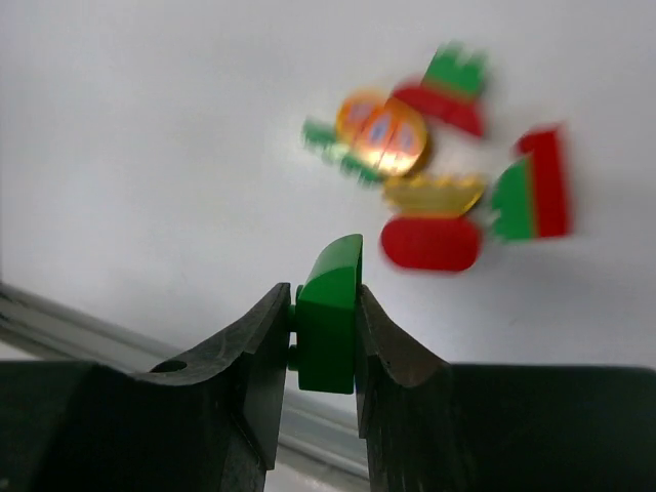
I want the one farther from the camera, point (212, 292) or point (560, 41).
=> point (212, 292)
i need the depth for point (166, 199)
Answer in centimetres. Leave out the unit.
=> 36
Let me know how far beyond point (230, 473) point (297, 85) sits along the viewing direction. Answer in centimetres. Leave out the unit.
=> 23
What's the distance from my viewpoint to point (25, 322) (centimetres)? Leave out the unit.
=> 46
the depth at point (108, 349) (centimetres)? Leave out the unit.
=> 42
